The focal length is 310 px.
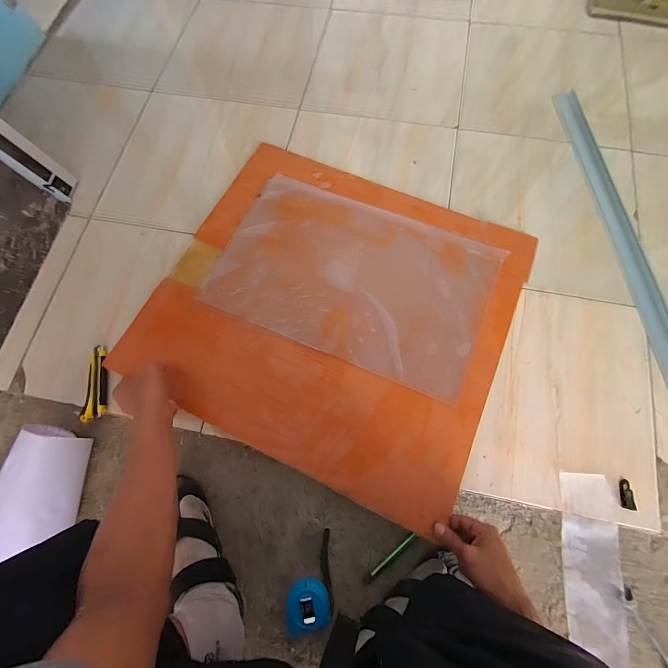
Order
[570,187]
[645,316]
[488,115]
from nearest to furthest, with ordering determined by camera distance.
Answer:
[645,316]
[570,187]
[488,115]

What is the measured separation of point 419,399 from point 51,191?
34.32 inches

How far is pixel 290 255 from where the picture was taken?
2.071 feet

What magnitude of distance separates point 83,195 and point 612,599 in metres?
1.273

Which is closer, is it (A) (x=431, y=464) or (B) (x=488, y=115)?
(A) (x=431, y=464)

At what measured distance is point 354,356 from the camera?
22.36 inches

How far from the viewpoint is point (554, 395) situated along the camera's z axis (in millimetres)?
565

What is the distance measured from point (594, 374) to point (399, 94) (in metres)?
0.769

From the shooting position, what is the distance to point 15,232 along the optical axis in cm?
61.4

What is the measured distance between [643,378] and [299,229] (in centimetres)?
71.3

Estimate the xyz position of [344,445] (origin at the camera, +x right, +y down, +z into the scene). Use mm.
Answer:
(17, 189, 524)

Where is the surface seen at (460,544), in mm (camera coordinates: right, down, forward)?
(183, 303, 447)

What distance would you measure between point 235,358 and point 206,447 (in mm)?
173

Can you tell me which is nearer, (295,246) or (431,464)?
(431,464)

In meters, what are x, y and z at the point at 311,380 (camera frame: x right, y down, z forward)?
(-0.041, 0.083, 0.559)

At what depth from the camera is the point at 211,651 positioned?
406mm

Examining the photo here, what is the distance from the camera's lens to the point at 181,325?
1.904 ft

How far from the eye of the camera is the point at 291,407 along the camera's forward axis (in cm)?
55.0

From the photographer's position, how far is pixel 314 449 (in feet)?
1.730

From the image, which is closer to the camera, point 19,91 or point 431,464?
point 431,464

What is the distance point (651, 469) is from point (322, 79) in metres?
1.084

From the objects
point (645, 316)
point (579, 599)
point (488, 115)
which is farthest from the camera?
point (488, 115)

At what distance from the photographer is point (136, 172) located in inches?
28.80
